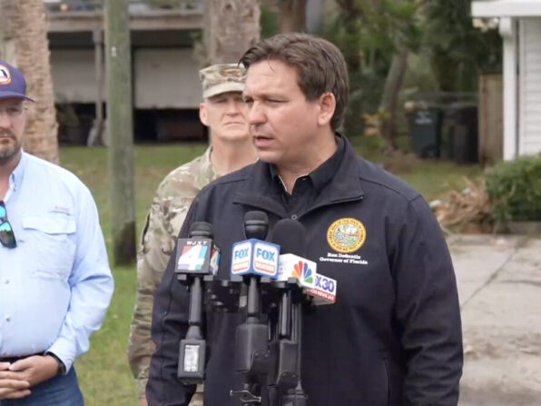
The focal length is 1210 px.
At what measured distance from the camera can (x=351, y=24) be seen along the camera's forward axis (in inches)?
980

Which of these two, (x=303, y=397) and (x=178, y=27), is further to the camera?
(x=178, y=27)

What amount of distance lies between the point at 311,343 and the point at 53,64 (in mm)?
35416

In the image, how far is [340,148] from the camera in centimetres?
357

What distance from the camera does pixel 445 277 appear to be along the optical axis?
3439 mm

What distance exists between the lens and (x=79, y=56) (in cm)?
3776

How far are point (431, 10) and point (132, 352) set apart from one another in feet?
63.8

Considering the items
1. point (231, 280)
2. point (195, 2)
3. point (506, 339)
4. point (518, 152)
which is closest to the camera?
point (231, 280)

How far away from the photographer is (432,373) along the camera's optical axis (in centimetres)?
337

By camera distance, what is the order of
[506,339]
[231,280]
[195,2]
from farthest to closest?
[195,2] > [506,339] > [231,280]

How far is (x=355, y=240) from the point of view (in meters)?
3.37

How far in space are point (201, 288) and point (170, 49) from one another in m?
34.8

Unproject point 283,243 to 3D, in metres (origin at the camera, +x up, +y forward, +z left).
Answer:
(-0.11, 3.17, -0.03)

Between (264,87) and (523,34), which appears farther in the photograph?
(523,34)

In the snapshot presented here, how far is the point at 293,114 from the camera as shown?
135 inches

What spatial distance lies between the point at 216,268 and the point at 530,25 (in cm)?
1679

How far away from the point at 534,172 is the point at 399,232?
1191 cm

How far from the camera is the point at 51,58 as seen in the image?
123 ft

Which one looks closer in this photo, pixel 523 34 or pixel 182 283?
pixel 182 283

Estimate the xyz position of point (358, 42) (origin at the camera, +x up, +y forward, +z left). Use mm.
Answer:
(3219, 24338, -1754)

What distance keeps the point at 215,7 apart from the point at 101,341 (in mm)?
3215

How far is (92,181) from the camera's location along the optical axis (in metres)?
22.8

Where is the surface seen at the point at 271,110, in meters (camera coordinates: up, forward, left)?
(0.26, 3.42, 0.00)
